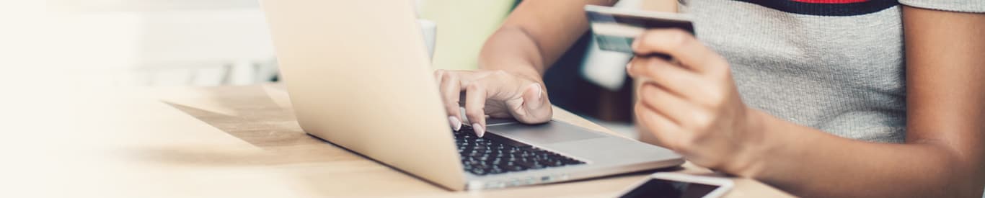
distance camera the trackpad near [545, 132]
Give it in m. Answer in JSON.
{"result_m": 1.37}
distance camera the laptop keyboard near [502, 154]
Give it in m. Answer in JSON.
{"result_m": 1.22}
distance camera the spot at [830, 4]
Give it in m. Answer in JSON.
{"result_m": 1.50}
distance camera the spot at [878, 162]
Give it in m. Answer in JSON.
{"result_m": 1.30}
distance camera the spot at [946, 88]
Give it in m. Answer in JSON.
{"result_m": 1.38}
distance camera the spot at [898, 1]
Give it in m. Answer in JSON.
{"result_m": 1.44}
